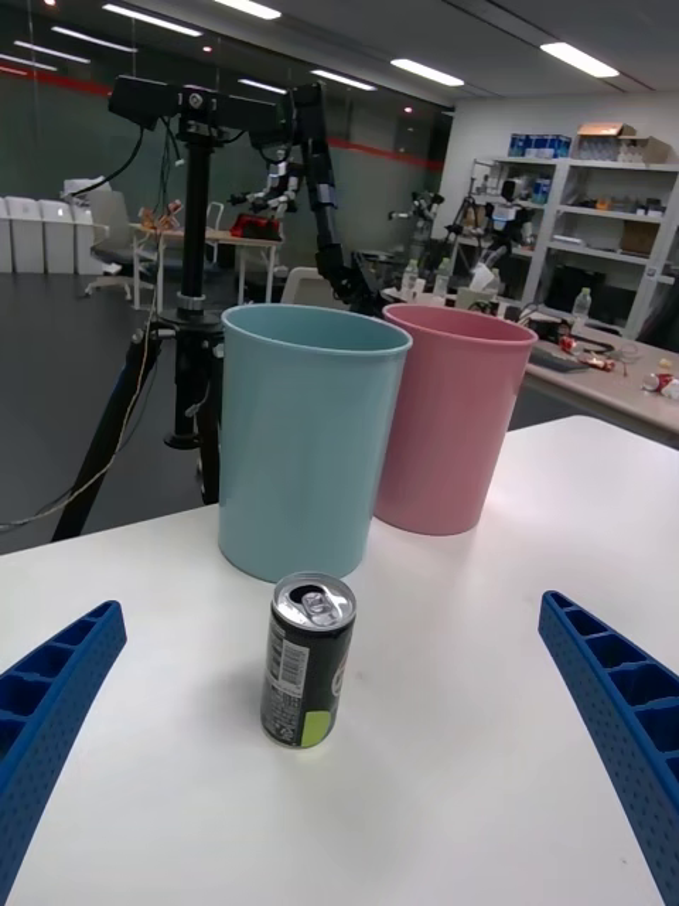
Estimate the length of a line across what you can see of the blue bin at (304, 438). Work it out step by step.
Actual size ~ 14.4 cm
Opposite edges: (219, 442), (385, 446)
Apparent size = sqrt((385 - 219)**2 + (446 - 442)**2) = 166 px
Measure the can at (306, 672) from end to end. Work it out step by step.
Actual size ~ 11.4 cm
Opposite edges: (299, 749), (317, 573)
Apparent size = sqrt((317 - 299)**2 + (749 - 573)**2) = 177 px
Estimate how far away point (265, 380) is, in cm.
42.2
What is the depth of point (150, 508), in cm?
218.2
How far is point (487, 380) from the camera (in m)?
0.54
